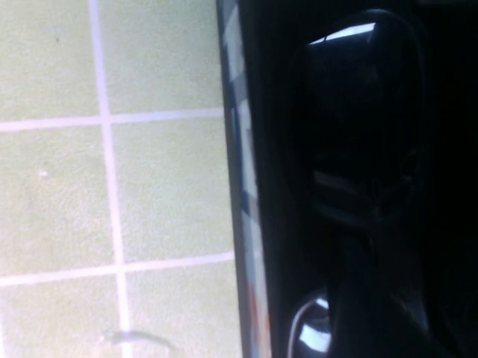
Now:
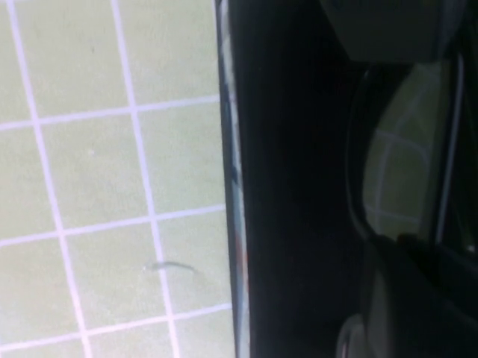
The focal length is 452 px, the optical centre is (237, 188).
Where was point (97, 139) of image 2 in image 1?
[53, 156]
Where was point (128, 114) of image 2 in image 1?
[98, 126]
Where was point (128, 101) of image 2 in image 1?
[99, 108]
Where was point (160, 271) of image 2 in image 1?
[124, 345]
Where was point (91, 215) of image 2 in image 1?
[35, 261]
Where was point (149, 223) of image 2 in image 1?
[114, 275]
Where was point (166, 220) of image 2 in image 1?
[139, 272]
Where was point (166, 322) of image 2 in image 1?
out of view
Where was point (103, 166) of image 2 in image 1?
[57, 194]
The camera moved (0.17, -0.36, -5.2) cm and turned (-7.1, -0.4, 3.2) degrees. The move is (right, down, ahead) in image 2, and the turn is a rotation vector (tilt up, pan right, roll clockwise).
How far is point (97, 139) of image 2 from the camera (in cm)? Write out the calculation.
Same point in image 1: (53, 156)
Lens distortion: small
With the camera's turn undone = (53, 156) rotated by (7.1, 0.4, -3.2) degrees = (51, 110)
Shift in x = 51 - 97 = -46 px
Pixels from centre = 51 - 237 = -186 px
Depth = (focal length · move right - pixels from centre · move ahead) / shift = (452 · 0.17 - (-186) · (-5.2)) / (-46) = (76.84 - 967.2) / (-46) = -890.36 / (-46) = 19.4 cm
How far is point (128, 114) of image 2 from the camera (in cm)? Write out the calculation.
Same point in image 1: (98, 126)
Lens distortion: small
With the camera's turn undone = (98, 126) rotated by (7.1, 0.4, -3.2) degrees = (93, 76)
Shift in y = 76 - 114 = -38 px
Pixels from centre = 76 - 188 = -112 px
Depth = (focal length · move down - pixels from centre · move ahead) / shift = (452 · (-0.36) - (-112) · (-5.2)) / (-38) = (-162.72 - 582.4) / (-38) = -745.12 / (-38) = 19.6 cm
